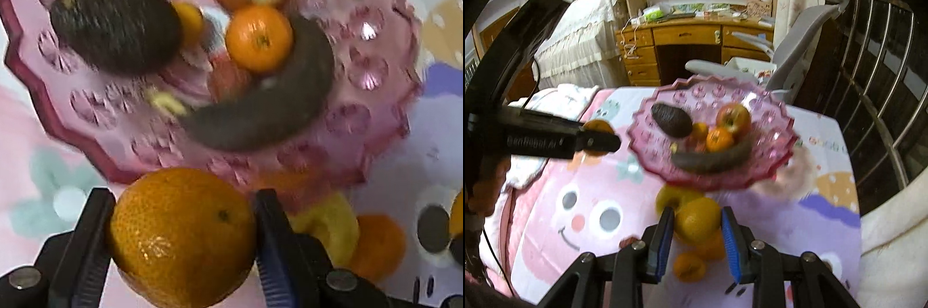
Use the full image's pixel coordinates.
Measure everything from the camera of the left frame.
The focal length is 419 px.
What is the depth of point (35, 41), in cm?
22.3
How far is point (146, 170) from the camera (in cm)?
19.5
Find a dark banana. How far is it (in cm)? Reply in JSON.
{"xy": [267, 104], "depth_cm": 23.5}
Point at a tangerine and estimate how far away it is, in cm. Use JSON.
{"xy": [259, 38], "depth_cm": 25.7}
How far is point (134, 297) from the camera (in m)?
0.229
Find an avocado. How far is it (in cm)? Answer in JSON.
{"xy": [115, 30], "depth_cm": 22.1}
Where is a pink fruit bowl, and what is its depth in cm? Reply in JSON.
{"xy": [371, 16], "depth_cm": 28.0}
